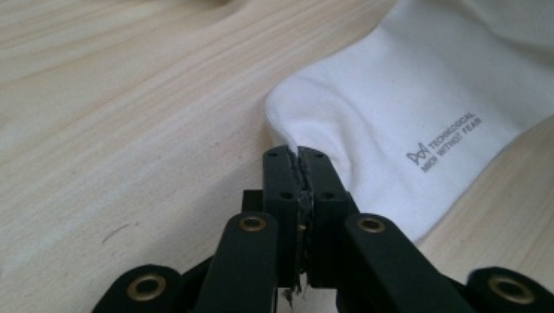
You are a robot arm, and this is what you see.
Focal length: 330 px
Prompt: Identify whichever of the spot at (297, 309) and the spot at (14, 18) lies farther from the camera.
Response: the spot at (14, 18)

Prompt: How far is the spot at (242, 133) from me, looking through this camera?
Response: approximately 12.8 centimetres

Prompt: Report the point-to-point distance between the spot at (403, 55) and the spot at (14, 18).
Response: approximately 17.8 centimetres

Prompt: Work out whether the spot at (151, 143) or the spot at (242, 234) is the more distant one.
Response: the spot at (151, 143)

